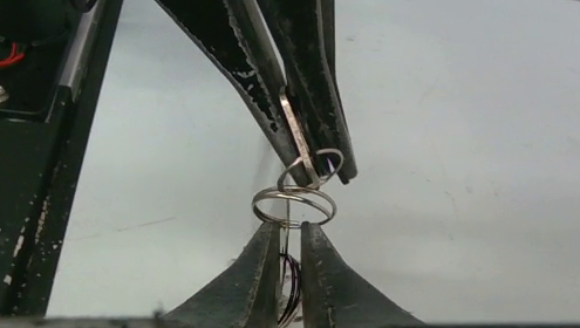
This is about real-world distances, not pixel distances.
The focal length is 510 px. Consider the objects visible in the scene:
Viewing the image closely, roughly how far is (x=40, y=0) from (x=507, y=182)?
0.436m

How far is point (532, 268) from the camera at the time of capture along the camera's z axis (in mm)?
416

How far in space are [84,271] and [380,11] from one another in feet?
1.439

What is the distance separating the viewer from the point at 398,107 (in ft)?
1.648

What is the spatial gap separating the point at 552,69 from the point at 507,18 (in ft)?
0.313

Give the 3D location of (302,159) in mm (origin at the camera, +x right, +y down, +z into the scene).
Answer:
(3, -1, 125)

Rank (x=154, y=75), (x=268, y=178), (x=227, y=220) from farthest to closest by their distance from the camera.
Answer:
(x=154, y=75)
(x=268, y=178)
(x=227, y=220)

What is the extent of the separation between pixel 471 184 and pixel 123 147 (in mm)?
306

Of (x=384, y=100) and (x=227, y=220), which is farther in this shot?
(x=384, y=100)

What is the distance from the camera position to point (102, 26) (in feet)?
1.590

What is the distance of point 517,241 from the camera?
16.98 inches

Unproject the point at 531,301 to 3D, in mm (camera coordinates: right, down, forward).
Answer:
(193, 110, 396)

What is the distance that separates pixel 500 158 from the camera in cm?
49.0

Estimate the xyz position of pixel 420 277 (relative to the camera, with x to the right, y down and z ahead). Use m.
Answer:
(0.101, 0.088, 0.388)

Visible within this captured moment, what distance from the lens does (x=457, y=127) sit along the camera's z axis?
19.80 inches

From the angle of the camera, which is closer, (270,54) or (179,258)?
(270,54)

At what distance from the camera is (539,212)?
45.7 cm

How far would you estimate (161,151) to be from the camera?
0.409 metres

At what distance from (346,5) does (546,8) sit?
1.008ft

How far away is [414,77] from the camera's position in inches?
21.13

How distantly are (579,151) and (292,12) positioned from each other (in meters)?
0.518

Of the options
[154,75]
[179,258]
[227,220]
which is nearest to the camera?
[179,258]

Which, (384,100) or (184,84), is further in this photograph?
(384,100)
